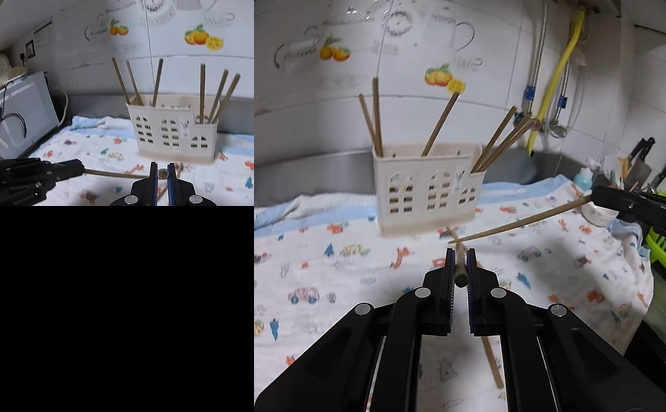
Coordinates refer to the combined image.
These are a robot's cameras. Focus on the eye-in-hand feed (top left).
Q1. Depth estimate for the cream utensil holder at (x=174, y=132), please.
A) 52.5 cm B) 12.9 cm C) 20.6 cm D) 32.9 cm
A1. D)

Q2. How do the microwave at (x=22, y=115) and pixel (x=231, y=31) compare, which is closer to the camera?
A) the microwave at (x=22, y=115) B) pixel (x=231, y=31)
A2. B)

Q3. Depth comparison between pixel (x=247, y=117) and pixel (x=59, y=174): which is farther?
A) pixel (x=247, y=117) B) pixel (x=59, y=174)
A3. A)

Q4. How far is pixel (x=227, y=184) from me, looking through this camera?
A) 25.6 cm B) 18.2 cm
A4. A)

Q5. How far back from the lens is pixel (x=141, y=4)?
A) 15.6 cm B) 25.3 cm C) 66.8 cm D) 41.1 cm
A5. D)

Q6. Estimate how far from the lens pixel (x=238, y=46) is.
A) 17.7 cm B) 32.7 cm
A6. B)

